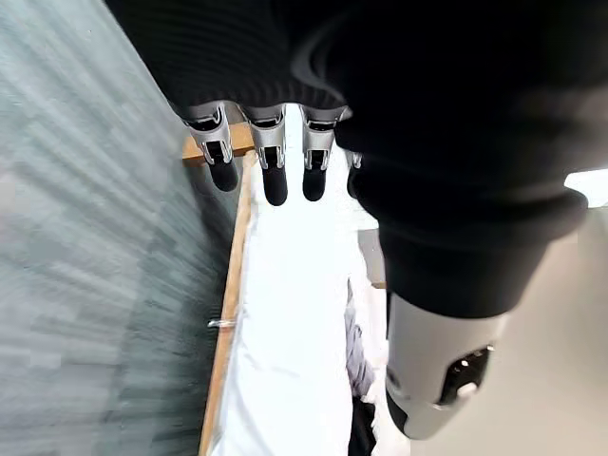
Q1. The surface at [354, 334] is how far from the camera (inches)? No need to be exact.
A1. 29 in

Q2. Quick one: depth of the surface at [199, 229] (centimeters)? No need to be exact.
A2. 103 cm

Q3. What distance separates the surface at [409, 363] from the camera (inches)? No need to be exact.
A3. 4 in

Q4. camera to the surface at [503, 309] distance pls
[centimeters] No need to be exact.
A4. 8 cm

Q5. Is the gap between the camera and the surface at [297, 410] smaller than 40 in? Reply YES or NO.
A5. YES

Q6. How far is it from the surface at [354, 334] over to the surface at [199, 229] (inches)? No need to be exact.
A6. 25 in

